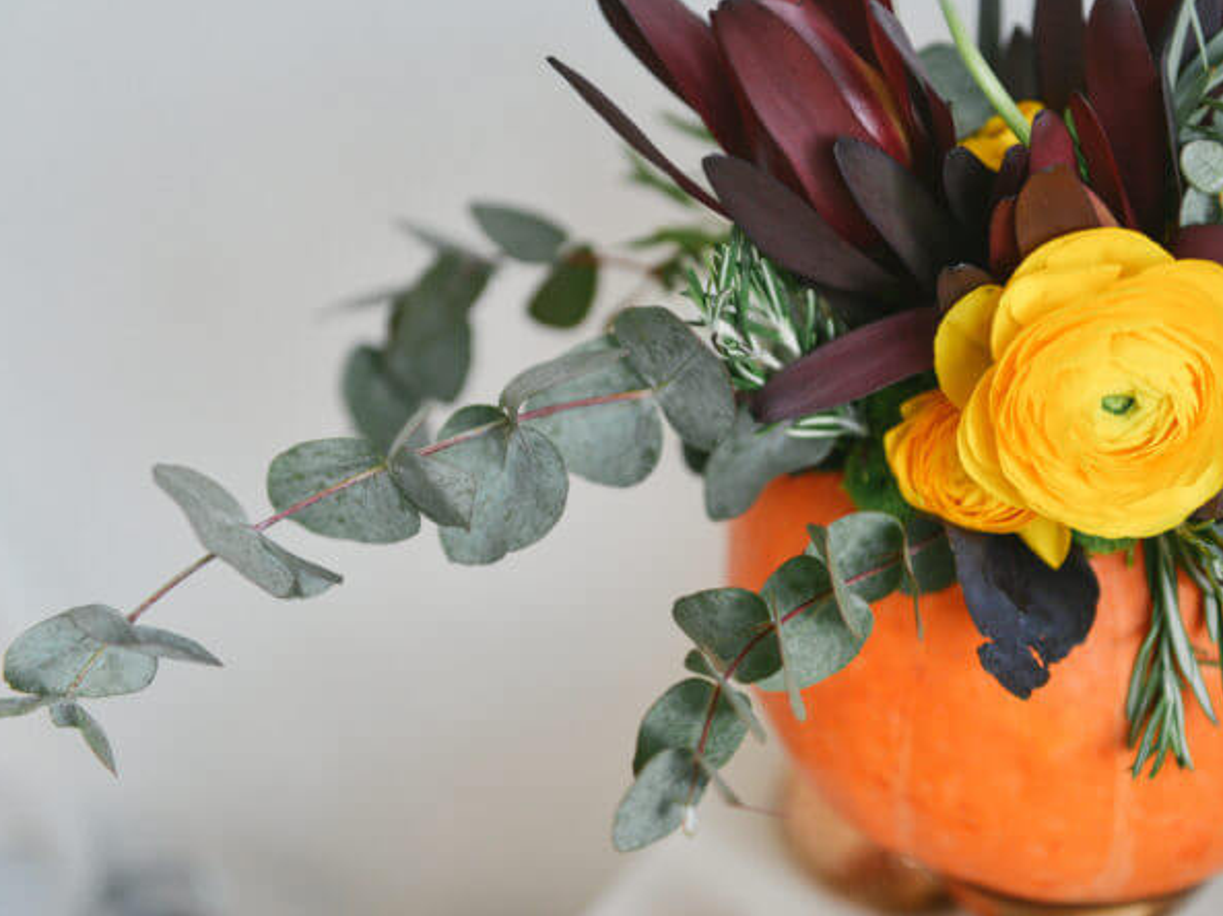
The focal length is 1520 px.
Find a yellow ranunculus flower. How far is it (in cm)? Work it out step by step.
Location: (1114, 382)
Edge pixels: (1036, 510), (1193, 263)
Size in the image = √((1193 − 1036)² + (510 − 263)²) = 293 px
True size ≈ 6.0 cm
Depth = focal length × true size / size in the image = 1520 × 6.0 / 293 = 31.1 cm
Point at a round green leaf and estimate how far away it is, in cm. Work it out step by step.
Location: (351, 502)
Edge pixels: (273, 461), (419, 527)
Size in the image = √((419 − 273)² + (527 − 461)²) = 160 px
True size ≈ 3.5 cm
Depth = focal length × true size / size in the image = 1520 × 3.5 / 160 = 33.2 cm
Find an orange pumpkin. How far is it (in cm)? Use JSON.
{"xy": [1071, 733], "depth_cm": 38.6}
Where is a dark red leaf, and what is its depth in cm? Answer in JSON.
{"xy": [1129, 102], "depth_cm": 33.7}
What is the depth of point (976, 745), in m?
0.395
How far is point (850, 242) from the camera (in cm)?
35.8
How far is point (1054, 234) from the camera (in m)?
0.324
